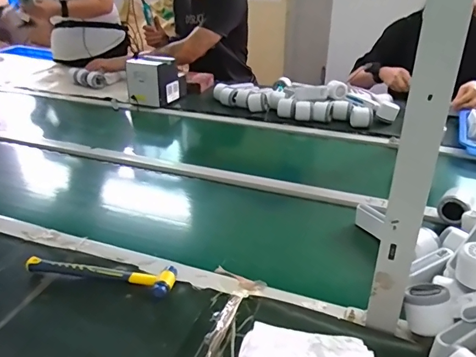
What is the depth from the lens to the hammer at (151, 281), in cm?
67.8
